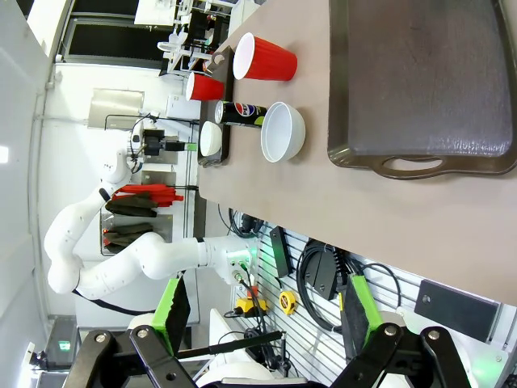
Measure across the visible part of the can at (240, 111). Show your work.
True size ≈ 5.0 cm
Endpoints: (239, 126), (241, 103)
Size in pixels = √((241 − 239)² + (126 − 103)²) = 23 px
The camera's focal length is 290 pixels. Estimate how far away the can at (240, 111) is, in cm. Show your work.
Depth = focal length × true size ÷ size in pixels = 290 × 5.0 ÷ 23 = 63.0 cm
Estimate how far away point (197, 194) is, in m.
4.303
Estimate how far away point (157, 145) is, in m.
0.887
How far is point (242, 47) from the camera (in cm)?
55.1
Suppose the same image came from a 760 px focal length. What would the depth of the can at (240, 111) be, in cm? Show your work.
Depth = focal length × true size ÷ size in pixels = 760 × 5.0 ÷ 23 = 165.2 cm
